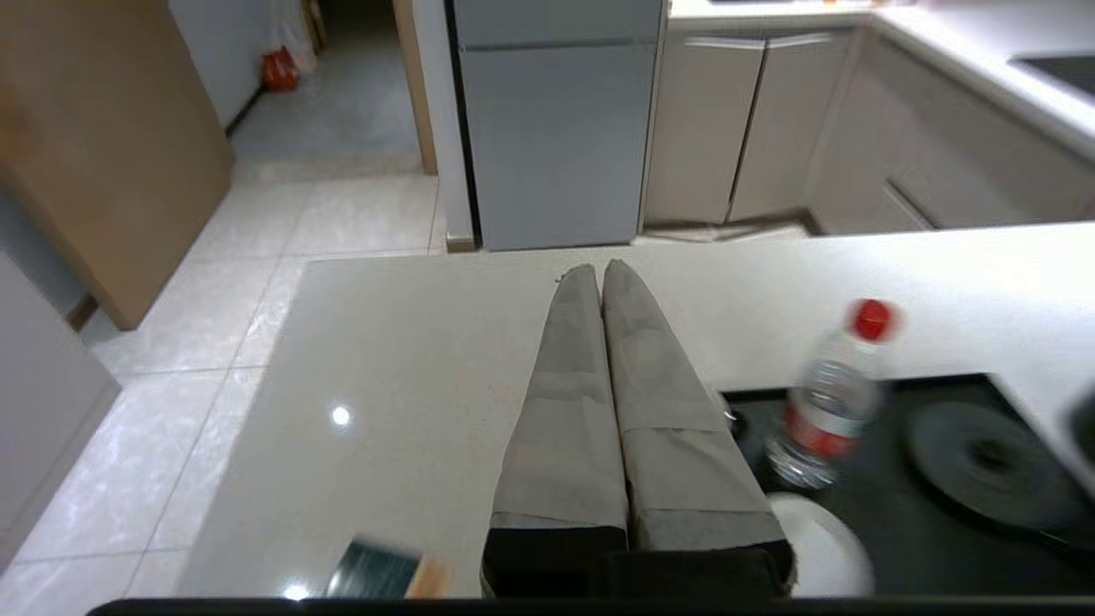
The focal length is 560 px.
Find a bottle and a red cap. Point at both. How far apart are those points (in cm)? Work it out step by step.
Bottle: pixel (834, 399), depth ≈ 46.2 cm
Red cap: pixel (873, 319), depth ≈ 42.6 cm
Gap in the image plane ≈ 6.7 cm
Depth gap = 46.2 - 42.6 = 3.6 cm
Distance = √(gap in the image plane² + depth gap²) = √(6.7² + 3.6²) = 7.6 cm
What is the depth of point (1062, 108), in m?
1.225
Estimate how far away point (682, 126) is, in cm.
201.1
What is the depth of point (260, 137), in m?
3.174
